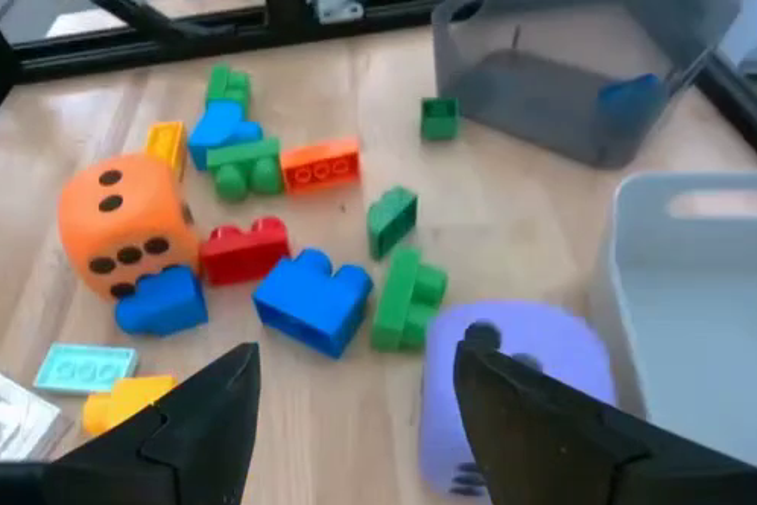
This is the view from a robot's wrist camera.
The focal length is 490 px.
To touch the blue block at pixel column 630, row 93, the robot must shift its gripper 21.8 centimeters to the right, 5.5 centimeters up and 27.4 centimeters forward.
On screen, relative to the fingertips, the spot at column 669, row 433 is lower.
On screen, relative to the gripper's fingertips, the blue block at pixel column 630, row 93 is higher.
